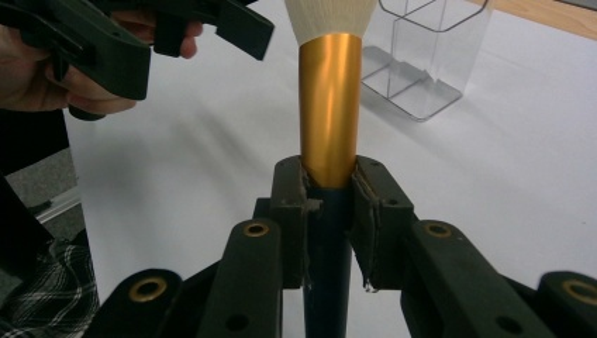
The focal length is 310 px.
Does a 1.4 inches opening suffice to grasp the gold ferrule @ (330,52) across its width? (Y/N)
Y.
